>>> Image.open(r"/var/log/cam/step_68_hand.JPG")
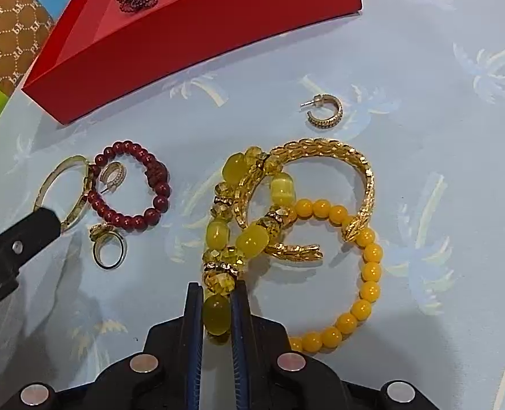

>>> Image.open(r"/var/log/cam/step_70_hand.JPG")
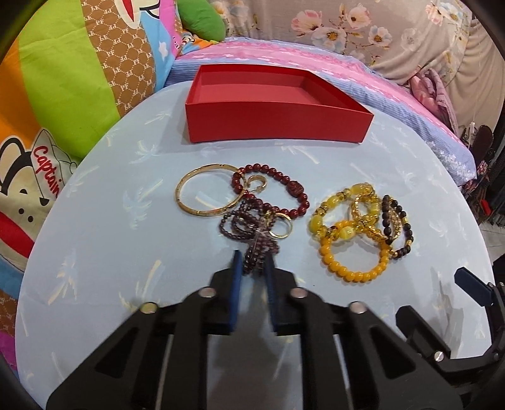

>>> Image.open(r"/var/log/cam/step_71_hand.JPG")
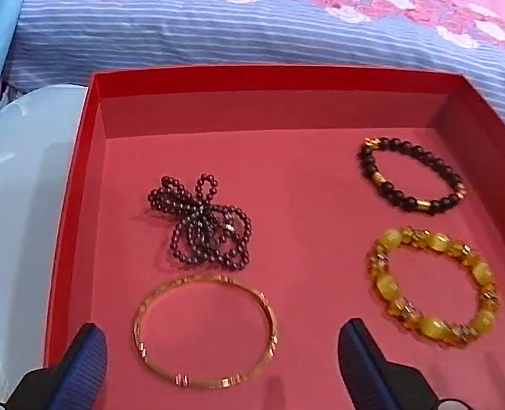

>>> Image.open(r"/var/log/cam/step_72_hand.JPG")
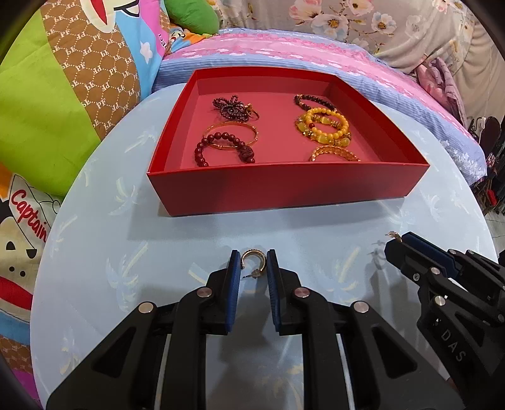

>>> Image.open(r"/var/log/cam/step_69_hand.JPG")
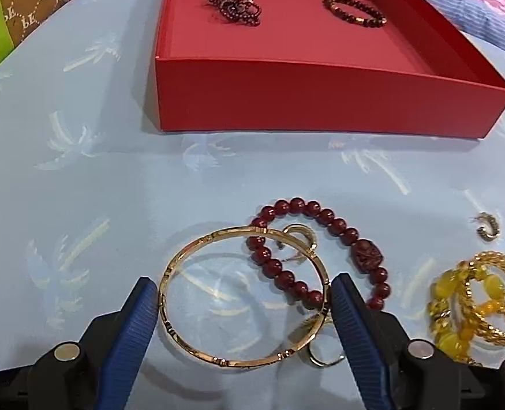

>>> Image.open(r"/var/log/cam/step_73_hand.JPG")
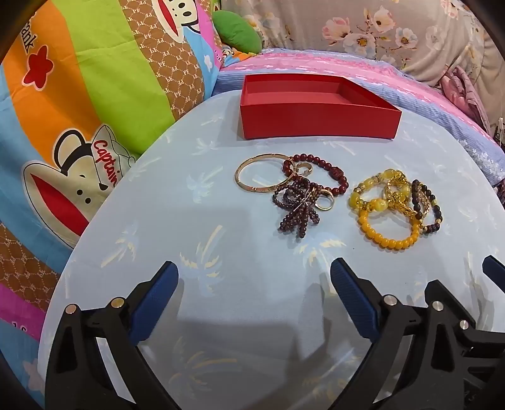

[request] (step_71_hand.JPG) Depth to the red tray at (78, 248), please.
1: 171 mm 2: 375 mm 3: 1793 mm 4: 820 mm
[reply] 1: 171 mm
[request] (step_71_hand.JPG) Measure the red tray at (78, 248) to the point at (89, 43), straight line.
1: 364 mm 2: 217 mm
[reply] 2: 217 mm
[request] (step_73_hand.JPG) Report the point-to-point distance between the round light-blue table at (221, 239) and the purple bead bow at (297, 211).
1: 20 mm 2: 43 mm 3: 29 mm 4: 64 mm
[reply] 4: 64 mm
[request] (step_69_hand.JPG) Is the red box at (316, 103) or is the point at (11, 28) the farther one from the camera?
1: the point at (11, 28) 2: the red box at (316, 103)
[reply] 1: the point at (11, 28)
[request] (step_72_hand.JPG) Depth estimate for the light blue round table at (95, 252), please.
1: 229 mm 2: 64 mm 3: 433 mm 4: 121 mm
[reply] 4: 121 mm
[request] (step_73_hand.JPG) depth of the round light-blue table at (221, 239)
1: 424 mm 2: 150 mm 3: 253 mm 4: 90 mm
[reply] 2: 150 mm
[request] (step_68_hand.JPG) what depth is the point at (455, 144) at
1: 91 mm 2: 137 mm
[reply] 2: 137 mm
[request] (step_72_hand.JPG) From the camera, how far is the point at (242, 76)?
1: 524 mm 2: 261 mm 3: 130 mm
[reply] 2: 261 mm
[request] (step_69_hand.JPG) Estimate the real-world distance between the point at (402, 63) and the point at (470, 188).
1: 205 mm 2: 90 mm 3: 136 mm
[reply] 3: 136 mm
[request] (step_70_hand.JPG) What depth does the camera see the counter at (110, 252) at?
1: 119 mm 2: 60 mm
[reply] 1: 119 mm
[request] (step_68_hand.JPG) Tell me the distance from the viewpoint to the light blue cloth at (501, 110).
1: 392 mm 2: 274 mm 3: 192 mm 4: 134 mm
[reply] 4: 134 mm
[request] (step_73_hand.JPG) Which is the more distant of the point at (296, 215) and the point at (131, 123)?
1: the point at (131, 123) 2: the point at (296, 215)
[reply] 1: the point at (131, 123)
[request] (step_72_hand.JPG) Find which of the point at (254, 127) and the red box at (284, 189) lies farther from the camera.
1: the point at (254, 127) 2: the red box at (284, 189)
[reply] 1: the point at (254, 127)
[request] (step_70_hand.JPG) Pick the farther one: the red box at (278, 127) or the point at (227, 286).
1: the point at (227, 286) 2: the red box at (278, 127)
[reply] 2: the red box at (278, 127)
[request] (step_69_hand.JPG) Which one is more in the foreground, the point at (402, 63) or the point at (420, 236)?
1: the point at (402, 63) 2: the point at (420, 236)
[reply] 2: the point at (420, 236)
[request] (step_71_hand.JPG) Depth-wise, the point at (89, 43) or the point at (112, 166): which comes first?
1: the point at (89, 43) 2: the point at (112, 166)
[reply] 2: the point at (112, 166)
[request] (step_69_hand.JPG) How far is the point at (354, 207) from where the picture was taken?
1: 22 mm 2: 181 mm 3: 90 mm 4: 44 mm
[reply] 2: 181 mm
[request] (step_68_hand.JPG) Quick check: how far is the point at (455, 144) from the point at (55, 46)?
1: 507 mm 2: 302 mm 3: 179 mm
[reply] 2: 302 mm
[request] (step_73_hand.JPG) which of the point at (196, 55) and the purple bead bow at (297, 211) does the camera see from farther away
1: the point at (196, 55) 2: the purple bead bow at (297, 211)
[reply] 1: the point at (196, 55)
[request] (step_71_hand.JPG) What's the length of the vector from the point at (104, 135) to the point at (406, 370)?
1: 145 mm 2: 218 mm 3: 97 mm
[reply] 2: 218 mm
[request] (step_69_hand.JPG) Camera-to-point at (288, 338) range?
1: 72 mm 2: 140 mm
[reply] 2: 140 mm
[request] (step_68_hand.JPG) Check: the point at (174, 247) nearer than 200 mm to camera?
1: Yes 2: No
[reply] 1: Yes
